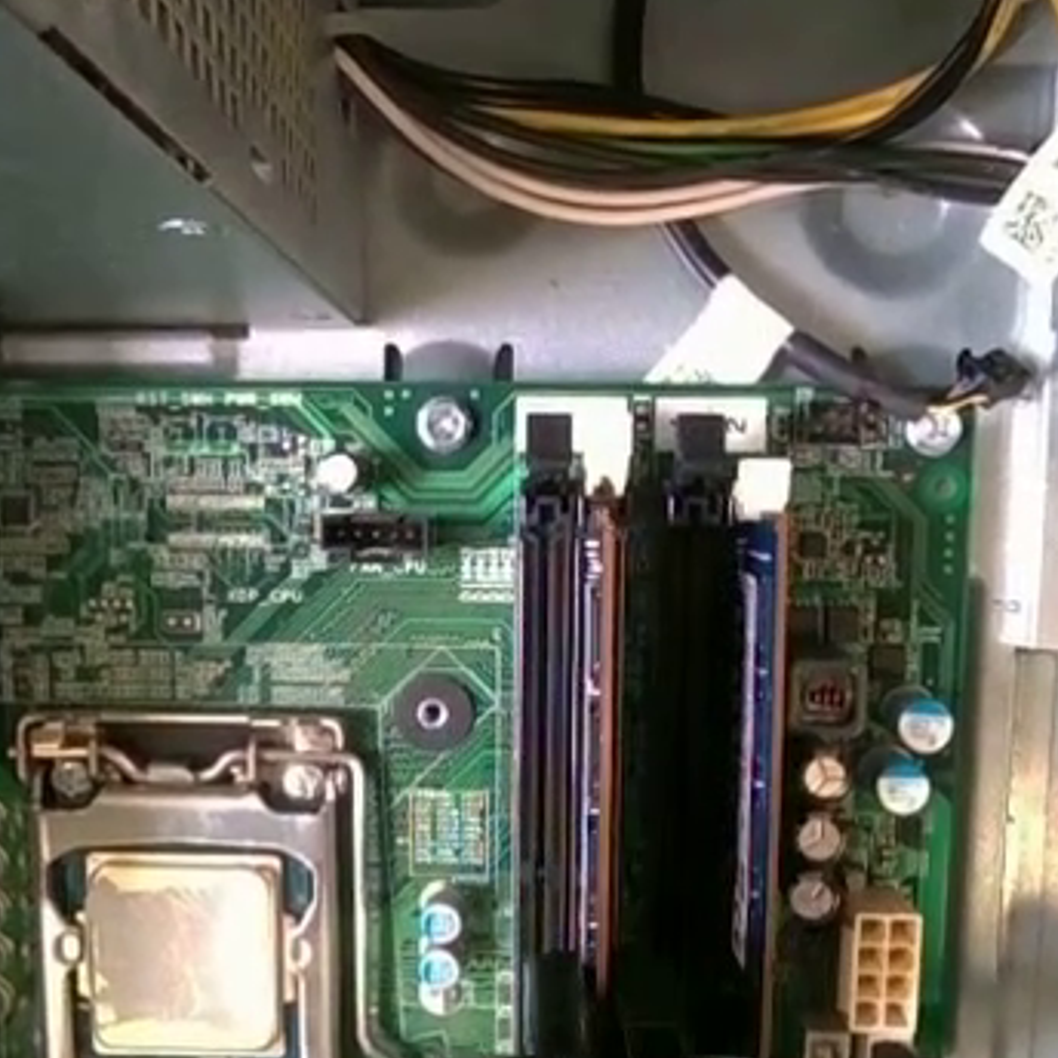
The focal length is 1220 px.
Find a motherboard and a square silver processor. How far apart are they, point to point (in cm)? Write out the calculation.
Motherboard: pixel (41, 767), depth: about 18.6 cm
Square silver processor: pixel (182, 927), depth: about 18.6 cm
Gap in the image plane: about 3.3 cm
Depth gap = 18.6 - 18.6 = 0.0 cm
Total distance = sqrt(gap in the image plane^2 + depth gap^2) = sqrt(3.3^2 + 0.0^2) = 3.3 cm
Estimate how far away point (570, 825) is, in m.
0.169
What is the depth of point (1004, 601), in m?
0.190
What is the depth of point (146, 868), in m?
0.185
